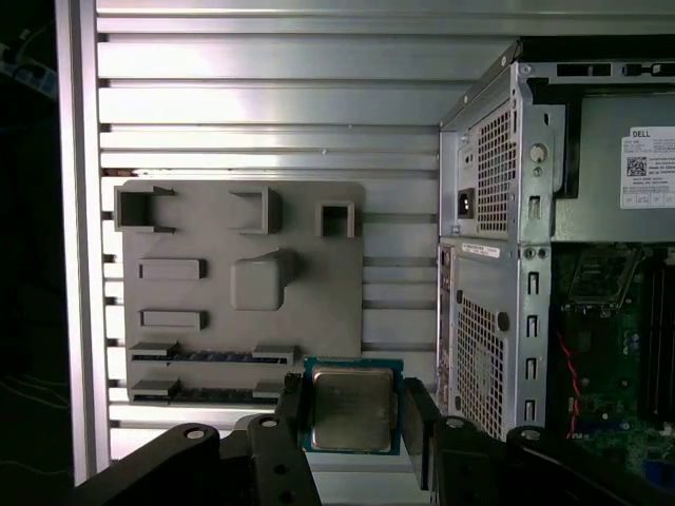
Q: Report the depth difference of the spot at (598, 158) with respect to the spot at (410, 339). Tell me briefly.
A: Close to -16.7 cm.
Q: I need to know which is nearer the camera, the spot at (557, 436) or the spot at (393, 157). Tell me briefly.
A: The spot at (557, 436), I think.
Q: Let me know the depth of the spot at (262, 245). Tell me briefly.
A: It's about 37.5 cm away.
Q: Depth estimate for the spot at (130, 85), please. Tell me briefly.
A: It's roughly 37.5 cm from the lens.
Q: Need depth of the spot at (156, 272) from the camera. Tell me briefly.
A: 37.0 cm from the camera.
